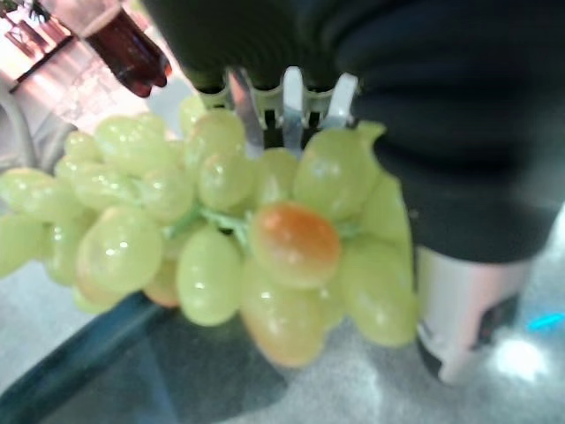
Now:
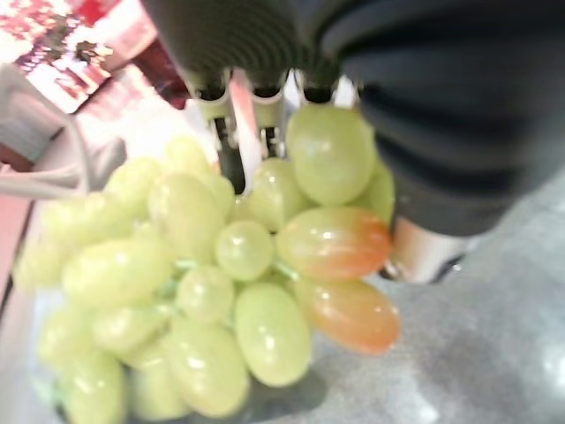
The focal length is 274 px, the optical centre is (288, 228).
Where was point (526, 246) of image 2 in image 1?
hidden
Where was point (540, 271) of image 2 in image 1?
hidden
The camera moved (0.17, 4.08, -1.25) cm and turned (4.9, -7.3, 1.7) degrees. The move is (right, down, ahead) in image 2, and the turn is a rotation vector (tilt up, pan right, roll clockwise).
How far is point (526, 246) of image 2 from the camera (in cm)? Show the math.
Match in image 1: hidden, so can't triangulate
Depth by eye ≈ 39.6 cm
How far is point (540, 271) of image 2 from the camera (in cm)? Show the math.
Match in image 1: hidden, so can't triangulate
Depth by eye ≈ 37.7 cm
